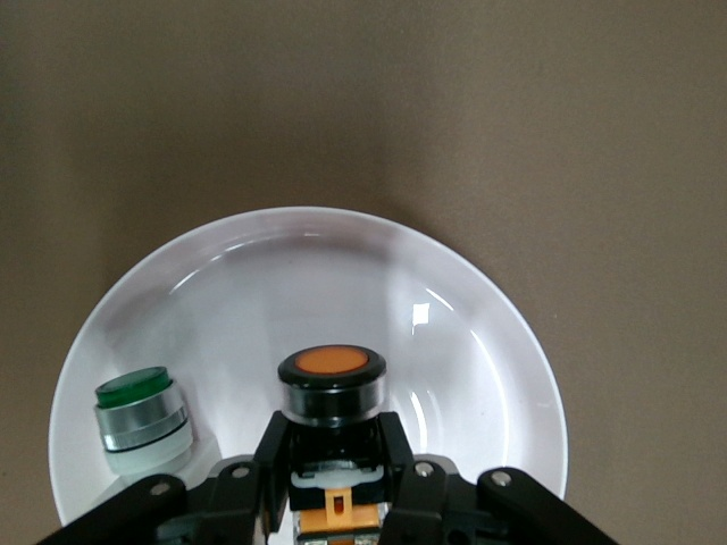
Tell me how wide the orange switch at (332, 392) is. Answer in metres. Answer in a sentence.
Edge to edge, the orange switch at (332, 392) spans 0.030 m.
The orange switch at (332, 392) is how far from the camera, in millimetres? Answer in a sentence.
Looking through the camera, the orange switch at (332, 392) is about 125 mm away.
